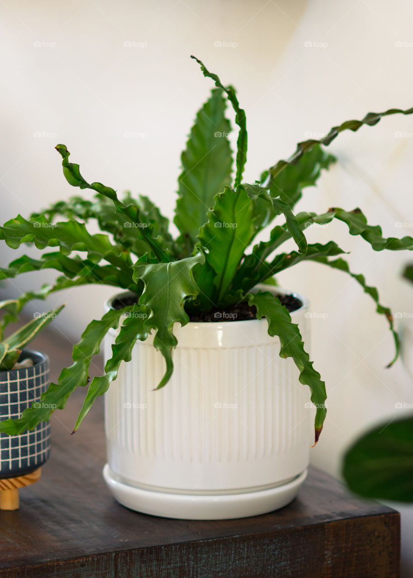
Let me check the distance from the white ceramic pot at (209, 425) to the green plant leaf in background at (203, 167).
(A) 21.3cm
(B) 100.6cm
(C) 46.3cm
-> (A)
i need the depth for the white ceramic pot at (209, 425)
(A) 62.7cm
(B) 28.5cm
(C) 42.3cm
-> (A)
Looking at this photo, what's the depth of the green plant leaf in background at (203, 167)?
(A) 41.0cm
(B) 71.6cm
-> (B)
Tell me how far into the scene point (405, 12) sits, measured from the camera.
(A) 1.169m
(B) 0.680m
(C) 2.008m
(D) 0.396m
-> (B)
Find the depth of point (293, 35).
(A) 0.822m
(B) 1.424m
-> (A)
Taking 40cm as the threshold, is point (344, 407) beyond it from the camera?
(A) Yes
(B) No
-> (A)
